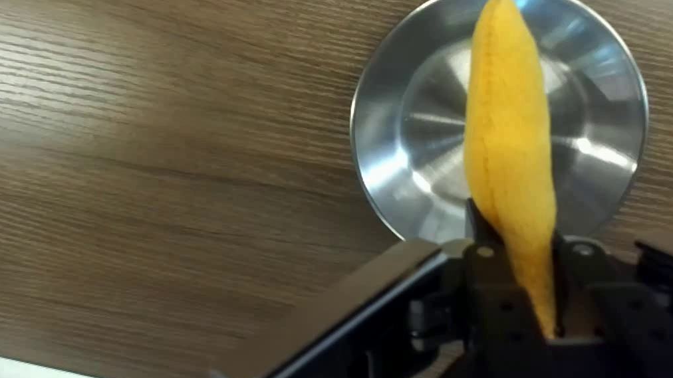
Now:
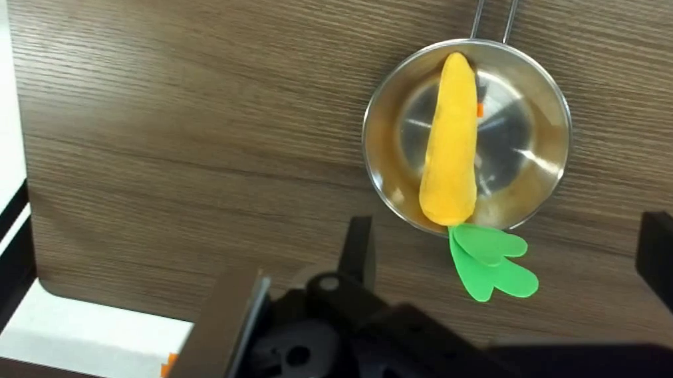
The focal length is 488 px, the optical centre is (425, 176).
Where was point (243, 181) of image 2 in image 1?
[187, 186]
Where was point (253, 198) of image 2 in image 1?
[200, 211]
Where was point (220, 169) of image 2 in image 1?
[156, 169]
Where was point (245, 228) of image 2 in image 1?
[188, 252]
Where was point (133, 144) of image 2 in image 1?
[38, 133]
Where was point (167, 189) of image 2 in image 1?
[83, 197]
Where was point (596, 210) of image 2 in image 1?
[667, 234]
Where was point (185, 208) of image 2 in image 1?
[108, 223]
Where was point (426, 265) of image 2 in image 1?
hidden
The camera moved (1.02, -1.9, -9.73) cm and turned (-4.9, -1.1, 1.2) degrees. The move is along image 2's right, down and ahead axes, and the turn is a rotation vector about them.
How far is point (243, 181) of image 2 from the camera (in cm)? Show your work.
In image 1: (187, 186)
Lens distortion: small
Without the rotation = (187, 186) rotated by (4.9, 1.1, -1.2) degrees = (198, 149)
Parallax in x = 198 - 243 = -45 px
Pixels from centre = 198 - 425 = -227 px
Depth = (focal length × move right - pixels from centre × move ahead) / parallax = (488 × 1.02 - (-227) × (-9.73)) / (-45) = (497.76 - 2208.71) / (-45) = -1710.95 / (-45) = 38.0 cm
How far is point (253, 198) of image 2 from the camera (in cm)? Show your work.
In image 1: (200, 211)
Lens distortion: small
Without the rotation = (200, 211) rotated by (4.9, 1.1, -1.2) degrees = (212, 174)
Parallax in x = 212 - 253 = -41 px
Pixels from centre = 212 - 425 = -213 px
Depth = (focal length × move right - pixels from centre × move ahead) / parallax = (488 × 1.02 - (-213) × (-9.73)) / (-41) = (497.76 - 2072.49) / (-41) = -1574.73 / (-41) = 38.4 cm
